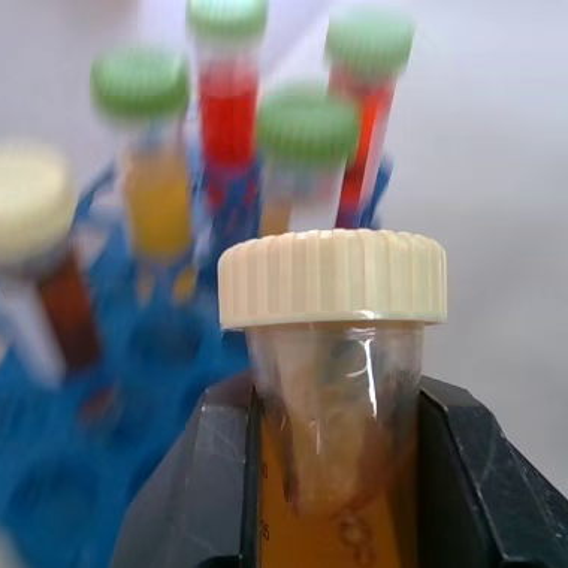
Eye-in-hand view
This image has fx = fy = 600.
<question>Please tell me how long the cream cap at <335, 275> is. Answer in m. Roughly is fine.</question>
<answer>0.03 m</answer>
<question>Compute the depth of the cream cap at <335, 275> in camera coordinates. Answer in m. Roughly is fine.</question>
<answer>0.07 m</answer>
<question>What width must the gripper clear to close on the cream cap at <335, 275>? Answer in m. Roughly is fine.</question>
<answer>0.01 m</answer>
